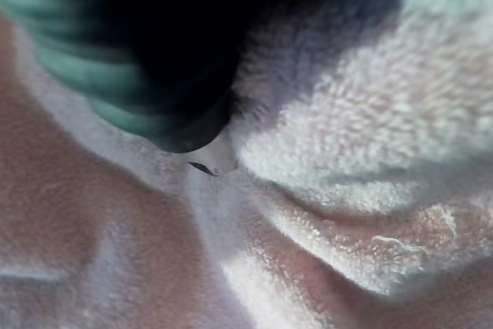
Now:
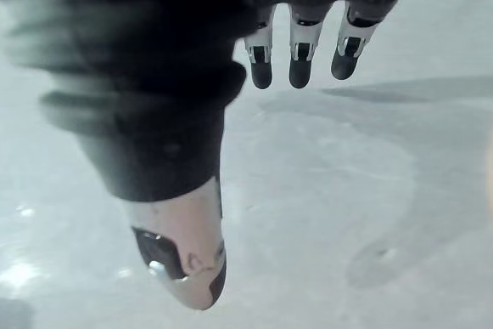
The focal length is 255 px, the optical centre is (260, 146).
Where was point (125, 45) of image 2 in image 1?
on the gripper
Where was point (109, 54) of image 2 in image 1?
on the gripper
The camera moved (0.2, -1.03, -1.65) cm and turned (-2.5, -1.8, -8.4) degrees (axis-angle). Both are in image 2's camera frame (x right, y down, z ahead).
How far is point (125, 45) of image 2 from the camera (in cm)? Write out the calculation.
Match in image 1: it moves with the camera, so can't triangulate
Depth by eye ≈ 3.8 cm
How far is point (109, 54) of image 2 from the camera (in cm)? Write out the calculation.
Match in image 1: it moves with the camera, so can't triangulate
Depth by eye ≈ 3.8 cm
